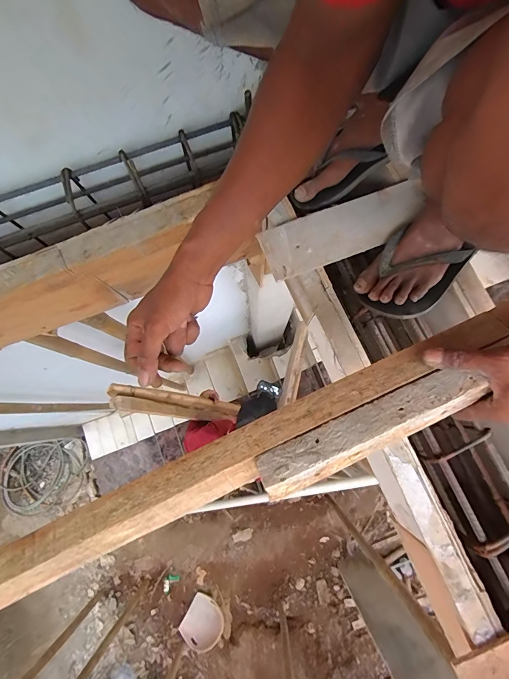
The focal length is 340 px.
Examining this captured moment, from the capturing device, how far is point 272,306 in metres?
1.714

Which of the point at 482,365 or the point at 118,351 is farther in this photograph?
the point at 118,351

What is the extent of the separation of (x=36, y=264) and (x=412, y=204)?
656mm

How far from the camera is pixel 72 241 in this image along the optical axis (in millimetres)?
599

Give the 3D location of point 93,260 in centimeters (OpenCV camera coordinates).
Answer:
(-28.4, -14.0, 60.4)

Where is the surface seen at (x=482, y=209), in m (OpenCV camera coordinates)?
(0.128, -0.073, 0.192)

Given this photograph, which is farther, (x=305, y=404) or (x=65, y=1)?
(x=65, y=1)

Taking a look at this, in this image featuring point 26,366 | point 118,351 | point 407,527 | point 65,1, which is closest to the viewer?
point 65,1

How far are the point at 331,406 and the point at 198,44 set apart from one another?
2.084ft

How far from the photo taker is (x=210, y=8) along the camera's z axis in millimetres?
364

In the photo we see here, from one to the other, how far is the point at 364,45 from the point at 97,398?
8.160 feet

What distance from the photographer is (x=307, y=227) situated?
0.587 m

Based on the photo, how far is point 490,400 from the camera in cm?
35.1

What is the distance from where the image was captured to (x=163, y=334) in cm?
37.6

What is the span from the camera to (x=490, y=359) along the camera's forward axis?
32.9 cm

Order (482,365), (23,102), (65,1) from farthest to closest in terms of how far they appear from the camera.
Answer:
(23,102)
(65,1)
(482,365)

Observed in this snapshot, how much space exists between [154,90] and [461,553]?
3.017 feet

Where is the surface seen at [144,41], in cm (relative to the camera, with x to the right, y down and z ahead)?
(-17.6, -47.6, 54.7)

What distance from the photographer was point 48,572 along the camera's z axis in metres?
0.348

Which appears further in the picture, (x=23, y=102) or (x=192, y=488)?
(x=23, y=102)

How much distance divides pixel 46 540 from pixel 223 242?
35.6 centimetres

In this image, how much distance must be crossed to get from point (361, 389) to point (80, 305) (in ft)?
2.417

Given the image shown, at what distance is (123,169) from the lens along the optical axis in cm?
75.3
